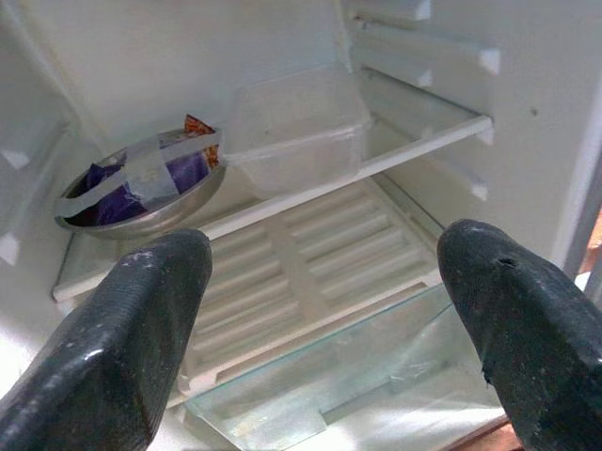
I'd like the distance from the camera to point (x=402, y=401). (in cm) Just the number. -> 56
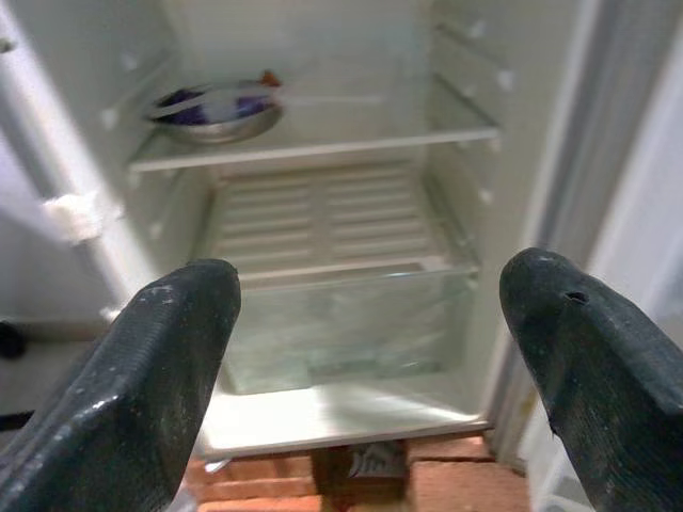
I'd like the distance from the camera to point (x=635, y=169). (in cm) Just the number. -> 28
